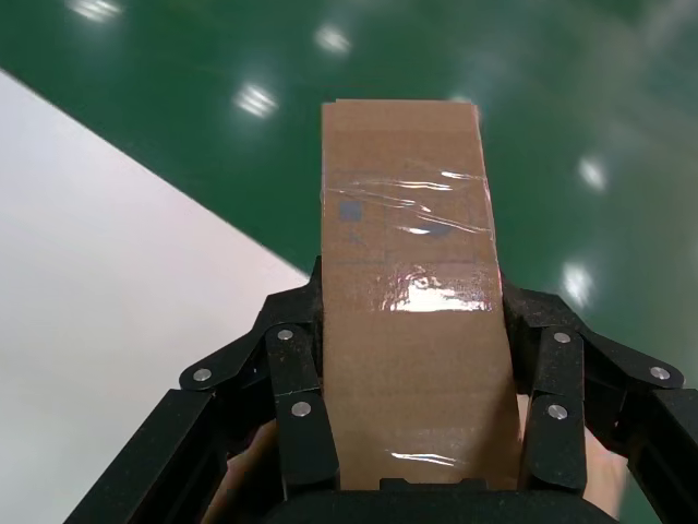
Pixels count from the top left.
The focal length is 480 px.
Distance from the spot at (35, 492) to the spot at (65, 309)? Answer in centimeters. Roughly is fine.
Straight line: 21 cm.
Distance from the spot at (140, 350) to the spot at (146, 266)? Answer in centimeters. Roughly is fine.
Straight line: 12 cm.
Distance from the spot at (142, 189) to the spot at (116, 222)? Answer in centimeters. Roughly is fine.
Straight line: 6 cm.
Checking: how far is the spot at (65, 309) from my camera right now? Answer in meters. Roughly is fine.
That's 0.60 m.
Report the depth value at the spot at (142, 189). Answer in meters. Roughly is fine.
Roughly 0.69 m from the viewpoint.
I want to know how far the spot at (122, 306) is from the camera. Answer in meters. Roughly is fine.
Its depth is about 0.61 m.
